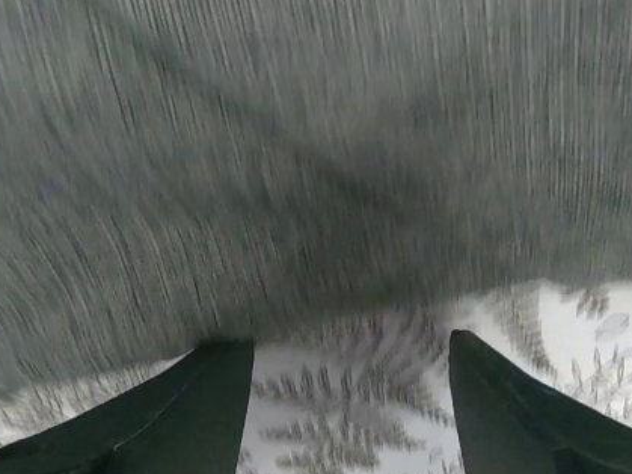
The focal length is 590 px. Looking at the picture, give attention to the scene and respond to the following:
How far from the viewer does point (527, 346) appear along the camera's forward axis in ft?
0.511

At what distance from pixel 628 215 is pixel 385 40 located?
72 millimetres

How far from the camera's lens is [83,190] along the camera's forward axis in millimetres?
131

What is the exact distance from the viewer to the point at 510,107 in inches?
5.00

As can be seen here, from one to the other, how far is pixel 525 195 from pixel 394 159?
33 mm

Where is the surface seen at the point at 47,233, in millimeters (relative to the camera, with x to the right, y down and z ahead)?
(-59, -1, 134)

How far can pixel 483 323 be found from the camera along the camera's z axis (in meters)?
0.152

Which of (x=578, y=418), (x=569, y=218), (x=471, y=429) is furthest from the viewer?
(x=569, y=218)

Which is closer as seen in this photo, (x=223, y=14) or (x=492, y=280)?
(x=223, y=14)

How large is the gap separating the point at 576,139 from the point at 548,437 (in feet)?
0.252

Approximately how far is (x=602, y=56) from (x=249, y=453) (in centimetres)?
13.5

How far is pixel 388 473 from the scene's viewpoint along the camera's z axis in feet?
0.567

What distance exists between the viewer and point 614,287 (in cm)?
14.9

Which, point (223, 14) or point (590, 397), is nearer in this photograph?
point (223, 14)

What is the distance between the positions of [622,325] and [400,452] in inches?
2.84

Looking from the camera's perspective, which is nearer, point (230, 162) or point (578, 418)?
point (578, 418)

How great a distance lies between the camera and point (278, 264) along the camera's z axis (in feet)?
0.461

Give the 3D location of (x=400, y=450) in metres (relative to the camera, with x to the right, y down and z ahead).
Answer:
(0.025, 0.063, 0.169)

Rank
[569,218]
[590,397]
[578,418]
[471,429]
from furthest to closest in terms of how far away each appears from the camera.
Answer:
[590,397], [569,218], [471,429], [578,418]

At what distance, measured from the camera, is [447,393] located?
0.529ft

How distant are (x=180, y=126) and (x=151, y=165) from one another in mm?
11

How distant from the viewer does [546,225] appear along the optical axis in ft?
0.457

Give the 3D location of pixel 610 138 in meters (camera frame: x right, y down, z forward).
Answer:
(0.066, -0.022, 0.130)
